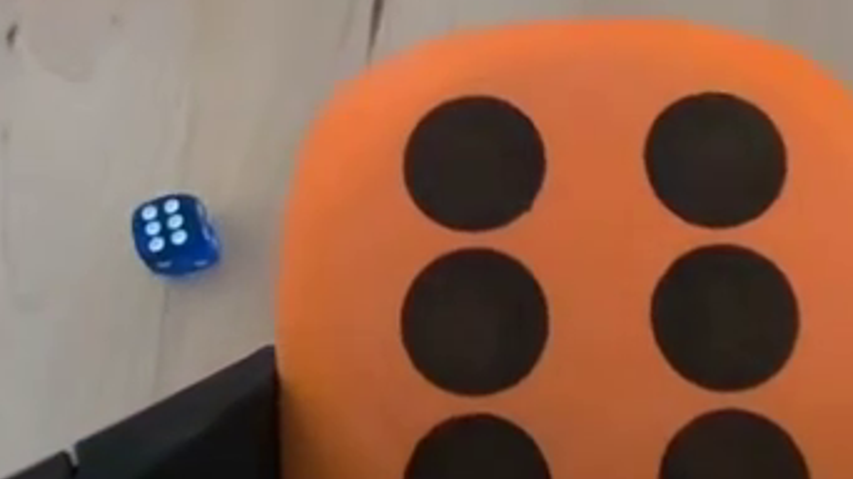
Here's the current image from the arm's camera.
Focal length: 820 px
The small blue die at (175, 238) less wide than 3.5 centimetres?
Yes
